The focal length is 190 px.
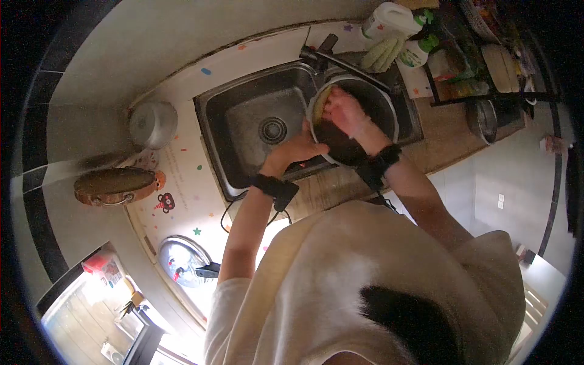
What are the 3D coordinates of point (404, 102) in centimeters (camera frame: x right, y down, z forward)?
(39.1, -32.0, 53.8)

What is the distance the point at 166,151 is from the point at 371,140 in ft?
1.974

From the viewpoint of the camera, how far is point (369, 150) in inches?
13.57

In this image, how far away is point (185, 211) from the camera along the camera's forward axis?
54.9 centimetres

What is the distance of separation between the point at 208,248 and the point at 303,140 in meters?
0.476

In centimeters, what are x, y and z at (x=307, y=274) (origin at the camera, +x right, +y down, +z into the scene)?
(1.4, 10.4, 21.7)

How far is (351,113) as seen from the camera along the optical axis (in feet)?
1.131

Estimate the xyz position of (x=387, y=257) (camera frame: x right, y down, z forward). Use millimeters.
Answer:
(108, 79, 192)

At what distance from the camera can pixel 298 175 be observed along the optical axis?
1.813ft

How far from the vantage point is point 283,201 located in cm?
40.9

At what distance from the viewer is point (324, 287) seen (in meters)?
0.197

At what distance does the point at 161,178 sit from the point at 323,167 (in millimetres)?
537

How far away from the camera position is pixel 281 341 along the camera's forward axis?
152mm

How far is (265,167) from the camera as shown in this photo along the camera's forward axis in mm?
371

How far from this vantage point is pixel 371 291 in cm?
15.7

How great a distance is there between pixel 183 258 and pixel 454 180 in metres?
2.155
